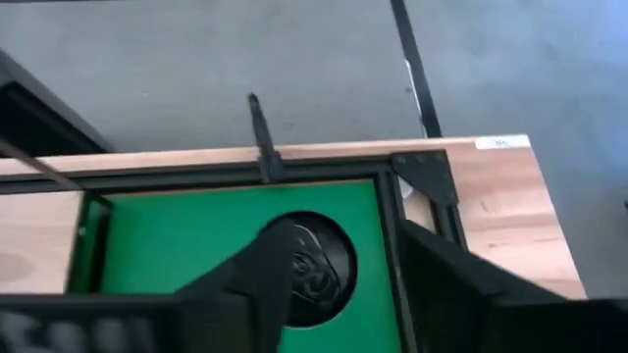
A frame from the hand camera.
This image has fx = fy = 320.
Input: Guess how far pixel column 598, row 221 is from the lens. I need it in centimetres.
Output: 118.2 cm
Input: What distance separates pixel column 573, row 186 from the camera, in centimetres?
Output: 122.8 cm
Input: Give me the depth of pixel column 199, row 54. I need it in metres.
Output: 1.383 m
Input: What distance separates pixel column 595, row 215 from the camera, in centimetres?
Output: 119.0 cm
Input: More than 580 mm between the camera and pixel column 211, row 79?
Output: yes
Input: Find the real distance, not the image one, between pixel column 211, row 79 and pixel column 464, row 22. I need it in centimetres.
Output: 123.4 cm
